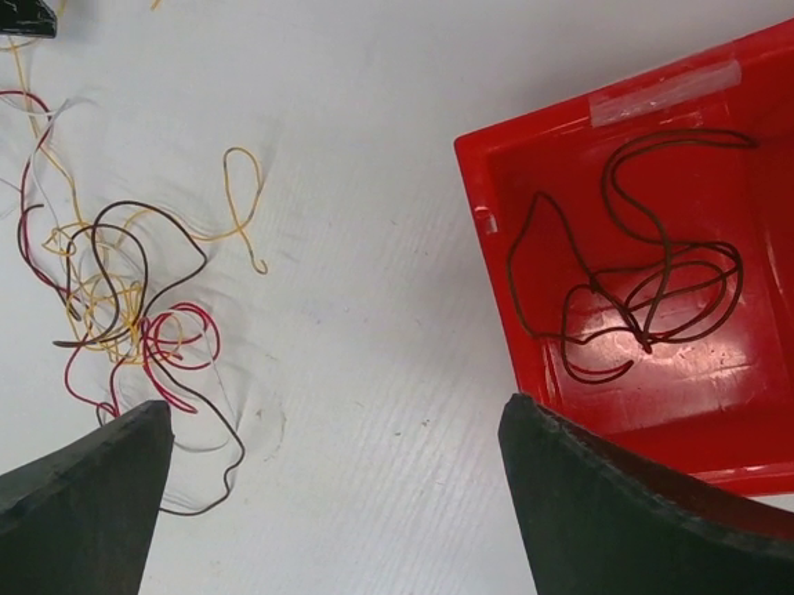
> Along the gripper's pointing direction, would the red plastic bin located at (772, 407) lie beyond a 0.098 m advance? (Y/N)
N
> Find the left/right offset of the red plastic bin located at (772, 407) relative to the tips of the gripper. Answer in m.
right 0.198
